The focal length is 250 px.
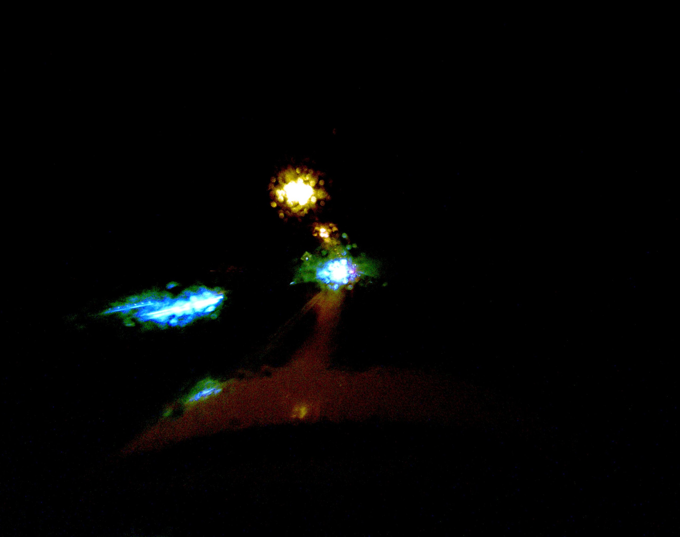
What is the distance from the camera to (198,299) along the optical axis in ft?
18.5

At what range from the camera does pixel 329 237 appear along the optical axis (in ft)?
90.6

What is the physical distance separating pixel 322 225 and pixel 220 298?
15.7 metres

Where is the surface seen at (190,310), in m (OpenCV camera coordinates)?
(-3.37, 0.93, 5.56)

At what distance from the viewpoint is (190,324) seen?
553 centimetres

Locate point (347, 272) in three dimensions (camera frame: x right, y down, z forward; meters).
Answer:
(0.40, 0.73, 37.38)

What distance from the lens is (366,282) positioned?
1027 inches

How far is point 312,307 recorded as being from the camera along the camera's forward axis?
33.0 feet

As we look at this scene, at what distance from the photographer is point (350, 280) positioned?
3733 centimetres

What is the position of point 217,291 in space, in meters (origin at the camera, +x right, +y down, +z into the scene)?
(-2.93, 0.56, 5.87)

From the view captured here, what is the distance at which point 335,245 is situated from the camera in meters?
38.5

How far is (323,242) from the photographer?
120ft

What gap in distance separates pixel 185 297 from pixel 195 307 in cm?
31

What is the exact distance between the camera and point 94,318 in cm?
673
